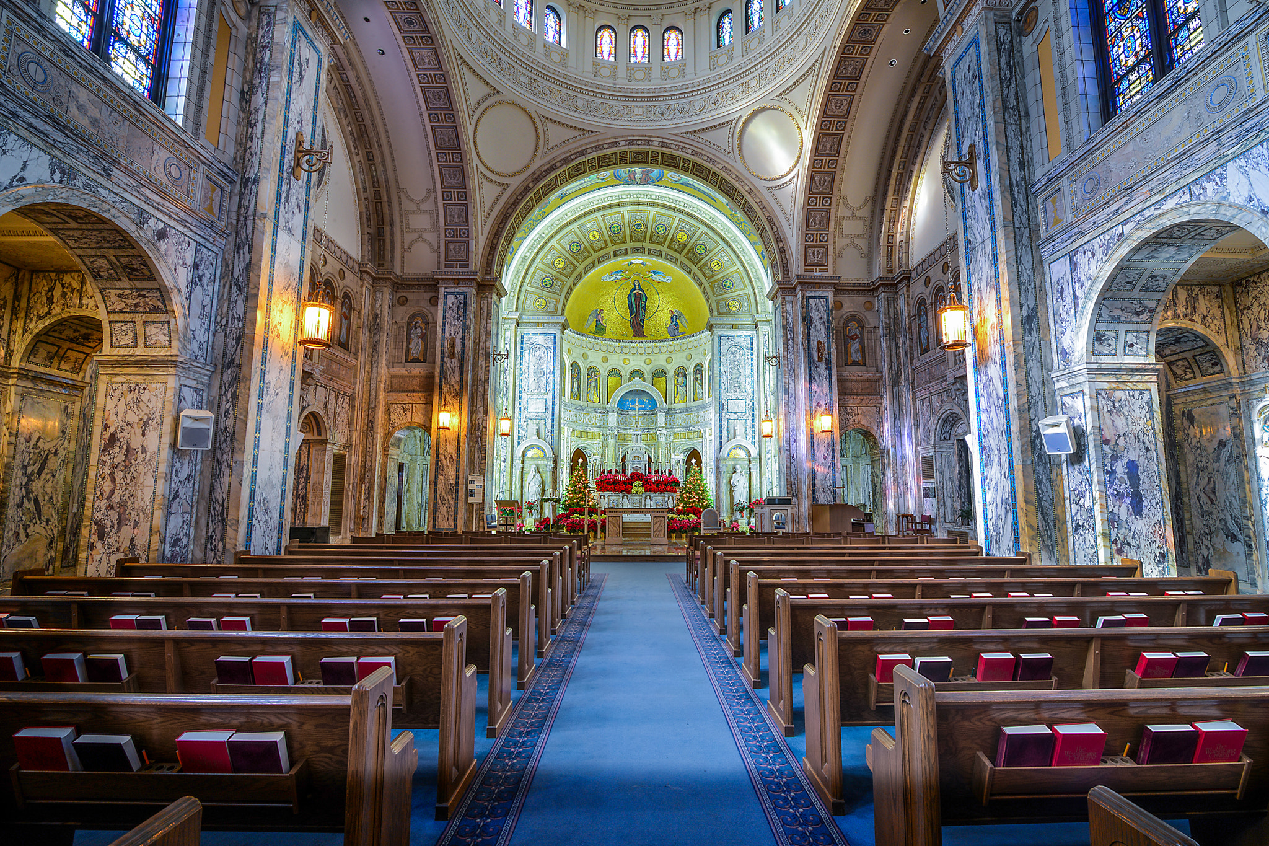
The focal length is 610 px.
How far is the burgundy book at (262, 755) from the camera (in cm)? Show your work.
Endpoints: (228, 751), (287, 751)
Actual size ~ 19.3 cm
Size in the image = 287 - 228 = 59 px
Distance from the camera = focal length * actual size / size in the image = 610 * 19.3 / 59 = 199.5 cm
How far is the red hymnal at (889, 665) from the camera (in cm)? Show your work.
Endpoints: (875, 664), (912, 664)
Actual size ~ 18.9 cm
Size in the image = 912 - 875 = 37 px
Distance from the camera = focal length * actual size / size in the image = 610 * 18.9 / 37 = 311.6 cm
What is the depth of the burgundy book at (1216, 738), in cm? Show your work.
Endpoints: (1192, 761), (1247, 731)
Actual size ~ 20.6 cm
Size in the image = sqrt((1247 - 1192)**2 + (761 - 731)**2) = 63 px
Distance from the camera = focal length * actual size / size in the image = 610 * 20.6 / 63 = 199.5 cm
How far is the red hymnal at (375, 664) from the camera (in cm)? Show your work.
Endpoints: (357, 669), (396, 667)
Actual size ~ 18.4 cm
Size in the image = sqrt((396 - 357)**2 + (669 - 667)**2) = 39 px
Distance from the camera = focal length * actual size / size in the image = 610 * 18.4 / 39 = 287.8 cm
